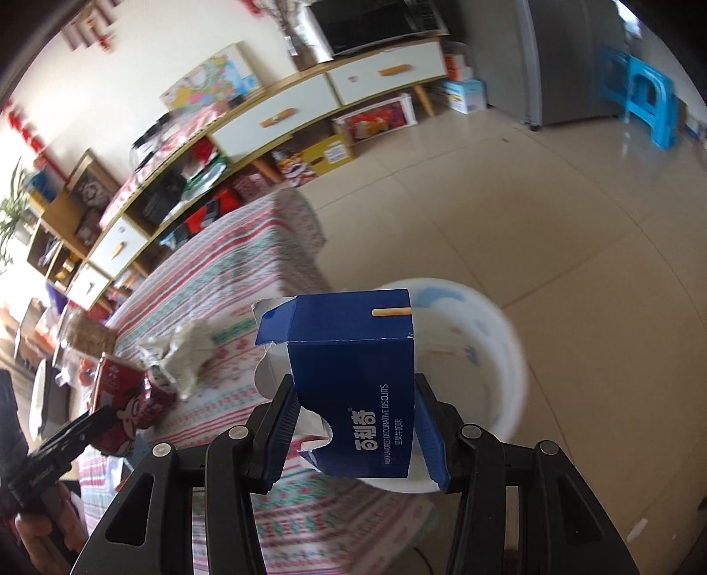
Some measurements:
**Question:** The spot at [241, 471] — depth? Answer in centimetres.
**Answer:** About 6.3 centimetres from the camera.

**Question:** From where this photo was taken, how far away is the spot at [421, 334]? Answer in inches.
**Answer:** Depth: 12.8 inches.

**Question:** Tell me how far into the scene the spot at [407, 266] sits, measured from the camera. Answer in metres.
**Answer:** I'd estimate 0.641 metres.

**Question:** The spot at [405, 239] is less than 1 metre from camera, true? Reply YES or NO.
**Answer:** YES

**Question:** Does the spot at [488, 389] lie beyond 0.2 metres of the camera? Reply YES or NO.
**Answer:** YES

